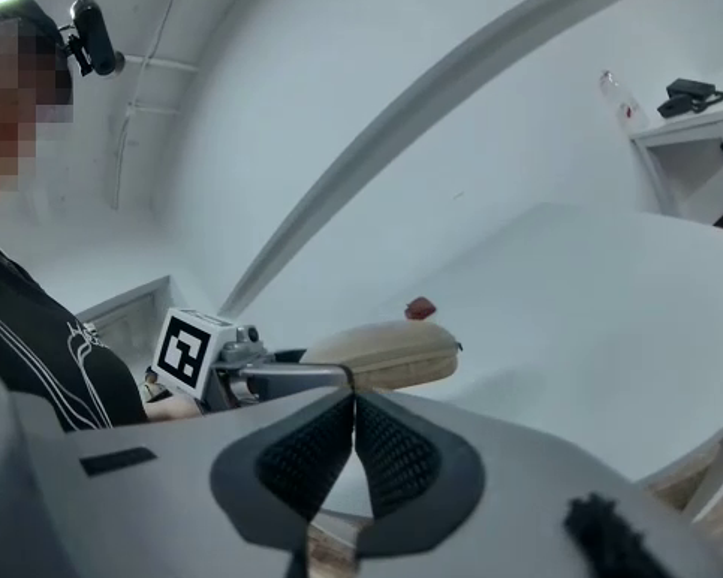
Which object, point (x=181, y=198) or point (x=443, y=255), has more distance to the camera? Point (x=181, y=198).
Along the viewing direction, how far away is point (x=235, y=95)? 99.6 centimeters.
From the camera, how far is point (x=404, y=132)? 92.3 centimeters.
